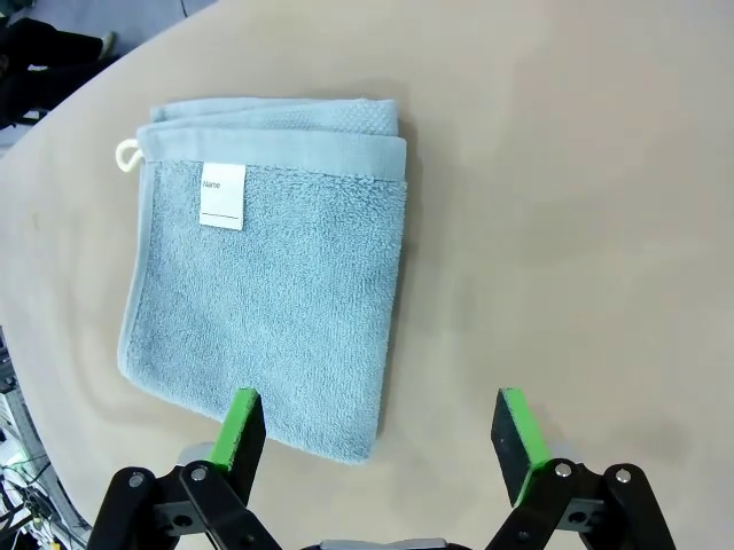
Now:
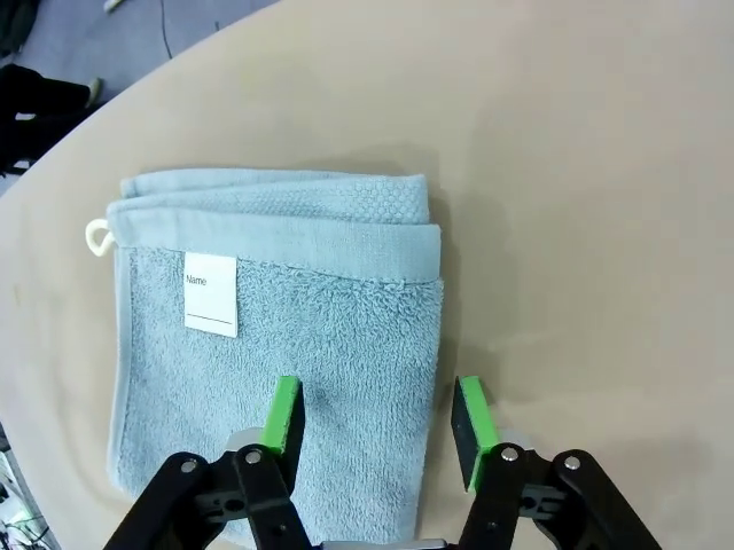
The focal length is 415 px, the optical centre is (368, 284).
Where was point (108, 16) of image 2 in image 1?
out of view
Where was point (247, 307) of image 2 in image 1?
[251, 205]
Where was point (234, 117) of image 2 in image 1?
[249, 57]
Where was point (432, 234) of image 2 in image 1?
[399, 144]
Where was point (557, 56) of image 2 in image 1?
[509, 14]
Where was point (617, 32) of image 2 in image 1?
out of view
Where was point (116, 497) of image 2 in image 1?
[117, 410]
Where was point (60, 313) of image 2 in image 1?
[79, 233]
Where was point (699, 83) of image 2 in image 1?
[631, 37]
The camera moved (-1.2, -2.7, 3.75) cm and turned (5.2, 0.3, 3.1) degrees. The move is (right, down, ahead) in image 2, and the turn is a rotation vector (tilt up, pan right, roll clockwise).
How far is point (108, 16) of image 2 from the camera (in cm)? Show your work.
Same point in image 1: out of view, so can't triangulate
Depth by eye: about 138.8 cm
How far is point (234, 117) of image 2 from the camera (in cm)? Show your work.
Same point in image 1: (249, 57)
Lens distortion: too large to triangulate
Depth by eye: about 17.2 cm
